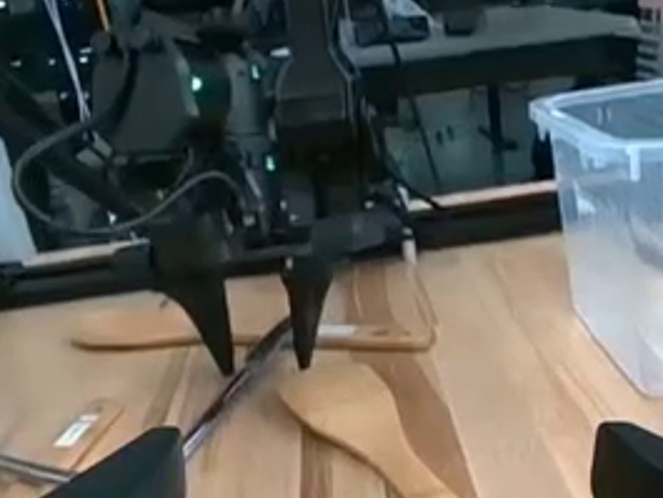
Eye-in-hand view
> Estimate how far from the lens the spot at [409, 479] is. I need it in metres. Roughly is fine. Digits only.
0.41
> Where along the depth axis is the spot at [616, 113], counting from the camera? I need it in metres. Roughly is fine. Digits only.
0.59
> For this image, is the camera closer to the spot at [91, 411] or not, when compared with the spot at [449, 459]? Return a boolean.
False
